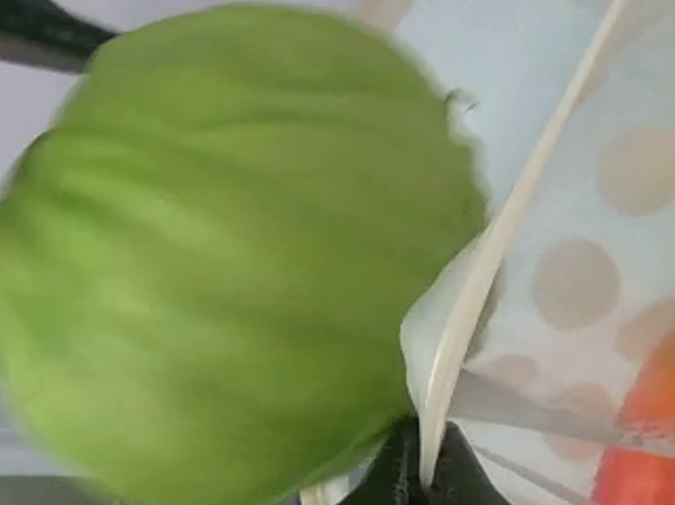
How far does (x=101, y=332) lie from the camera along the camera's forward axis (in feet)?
0.430

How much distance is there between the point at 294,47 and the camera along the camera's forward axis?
0.148 meters

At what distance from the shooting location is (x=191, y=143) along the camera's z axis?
0.445ft

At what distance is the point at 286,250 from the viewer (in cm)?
13.2

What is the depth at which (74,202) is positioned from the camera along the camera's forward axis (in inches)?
5.38

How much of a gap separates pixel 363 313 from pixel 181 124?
0.138ft

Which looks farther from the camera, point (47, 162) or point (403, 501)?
point (47, 162)

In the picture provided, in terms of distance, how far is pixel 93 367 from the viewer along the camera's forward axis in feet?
0.434

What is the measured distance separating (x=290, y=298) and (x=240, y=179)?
0.020m

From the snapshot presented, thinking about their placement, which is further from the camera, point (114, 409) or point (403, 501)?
point (114, 409)

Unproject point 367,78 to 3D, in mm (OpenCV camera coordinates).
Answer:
(6, -31, 149)

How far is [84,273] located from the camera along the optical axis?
132mm

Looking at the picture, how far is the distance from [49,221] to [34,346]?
0.067 feet

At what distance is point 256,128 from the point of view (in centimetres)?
13.7

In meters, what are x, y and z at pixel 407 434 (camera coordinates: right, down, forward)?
(0.011, 0.029, 0.131)

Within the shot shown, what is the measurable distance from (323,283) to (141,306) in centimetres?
2.8
